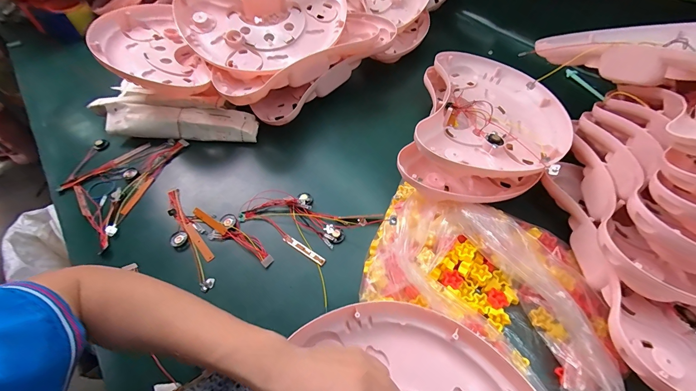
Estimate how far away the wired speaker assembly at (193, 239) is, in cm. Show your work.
Opposite edges: (173, 188), (213, 287)
True span ≈ 17.6 cm
Apparent span = √((213 - 173)² + (287 - 188)²) = 107 px
Focal length ≈ 310 px
Distance = focal length × true span / apparent span = 310 × 17.6 / 107 = 51.0 cm
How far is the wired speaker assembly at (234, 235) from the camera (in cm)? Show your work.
Opposite edges: (196, 207), (273, 262)
True span ≈ 15.3 cm
Apparent span = √((273 - 196)² + (262 - 207)²) = 95 px
Distance = focal length × true span / apparent span = 310 × 15.3 / 95 = 49.9 cm
